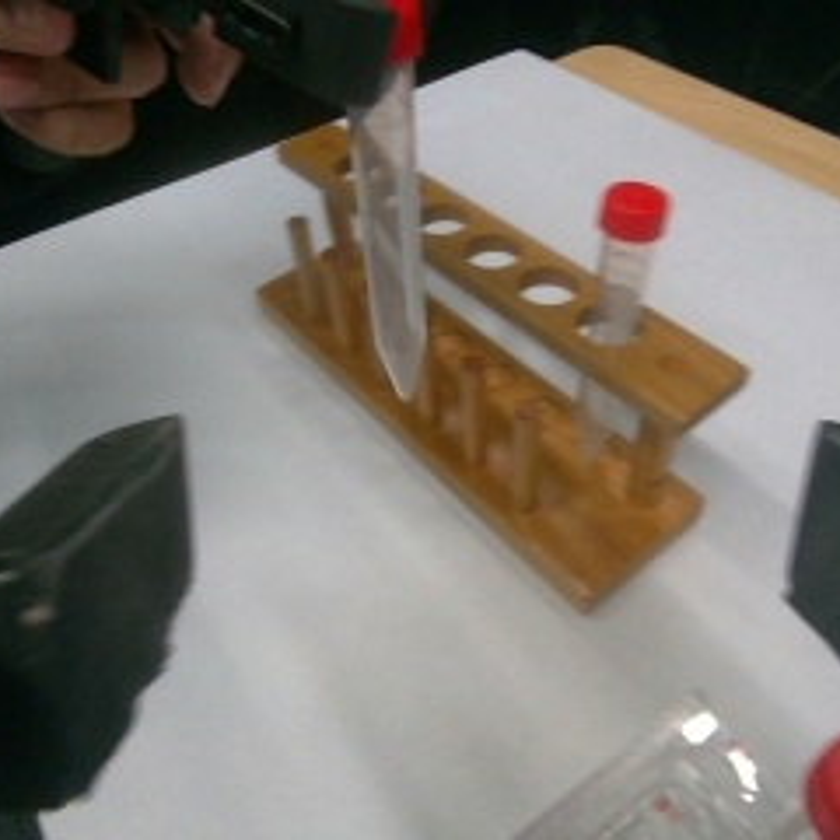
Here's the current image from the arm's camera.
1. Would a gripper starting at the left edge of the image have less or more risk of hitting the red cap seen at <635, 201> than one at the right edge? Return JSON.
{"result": "less"}
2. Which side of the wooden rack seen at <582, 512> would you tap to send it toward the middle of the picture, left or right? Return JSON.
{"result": "right"}
